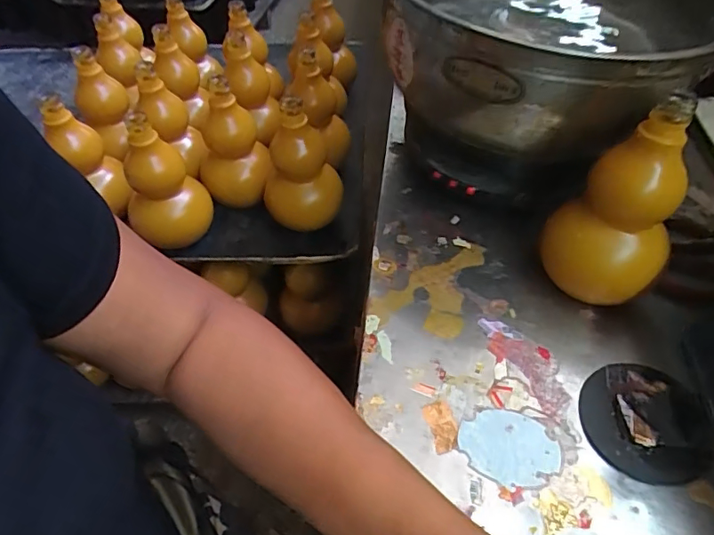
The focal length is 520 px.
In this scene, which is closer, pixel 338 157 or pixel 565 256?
pixel 565 256

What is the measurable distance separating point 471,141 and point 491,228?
96 millimetres

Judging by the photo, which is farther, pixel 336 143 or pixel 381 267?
pixel 336 143

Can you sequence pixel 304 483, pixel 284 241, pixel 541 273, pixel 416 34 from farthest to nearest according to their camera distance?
pixel 284 241 → pixel 541 273 → pixel 416 34 → pixel 304 483

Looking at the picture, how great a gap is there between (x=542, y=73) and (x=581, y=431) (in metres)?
0.261

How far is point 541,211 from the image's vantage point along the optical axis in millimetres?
504

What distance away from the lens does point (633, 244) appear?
41.0 centimetres

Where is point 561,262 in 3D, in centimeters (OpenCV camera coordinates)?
(17.5, -0.4, 44.4)

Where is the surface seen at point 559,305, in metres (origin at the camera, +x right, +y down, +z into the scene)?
(0.177, 0.033, 0.453)

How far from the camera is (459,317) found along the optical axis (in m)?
0.440

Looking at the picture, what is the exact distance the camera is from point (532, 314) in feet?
1.473

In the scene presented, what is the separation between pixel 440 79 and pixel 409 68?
0.036 metres

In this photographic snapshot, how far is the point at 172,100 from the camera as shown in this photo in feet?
2.162

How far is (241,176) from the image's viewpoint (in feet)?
2.212

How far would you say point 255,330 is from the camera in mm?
334

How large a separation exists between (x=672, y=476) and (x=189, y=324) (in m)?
0.342

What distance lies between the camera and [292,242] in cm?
68.9

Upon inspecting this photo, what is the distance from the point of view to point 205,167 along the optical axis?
0.694 metres

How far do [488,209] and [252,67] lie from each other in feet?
1.238

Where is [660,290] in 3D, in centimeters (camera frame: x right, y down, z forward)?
(26.7, 2.0, 45.6)

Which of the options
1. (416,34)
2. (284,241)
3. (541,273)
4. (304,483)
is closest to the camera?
(304,483)

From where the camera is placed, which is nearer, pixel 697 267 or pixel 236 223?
pixel 697 267

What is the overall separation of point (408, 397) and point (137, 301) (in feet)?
0.688
